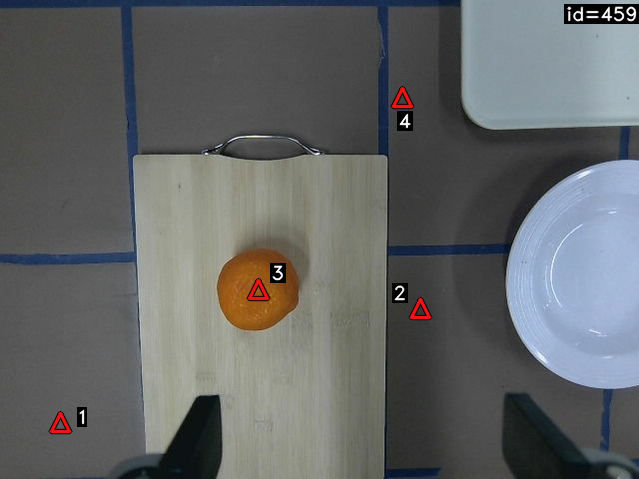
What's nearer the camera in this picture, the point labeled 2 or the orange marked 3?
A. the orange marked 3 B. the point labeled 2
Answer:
A
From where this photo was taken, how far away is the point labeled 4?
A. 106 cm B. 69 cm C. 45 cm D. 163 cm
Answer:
C
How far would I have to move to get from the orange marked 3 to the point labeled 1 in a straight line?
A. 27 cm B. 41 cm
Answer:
A
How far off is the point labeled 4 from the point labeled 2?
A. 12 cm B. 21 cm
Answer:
B
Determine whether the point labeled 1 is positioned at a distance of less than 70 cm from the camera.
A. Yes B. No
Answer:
A
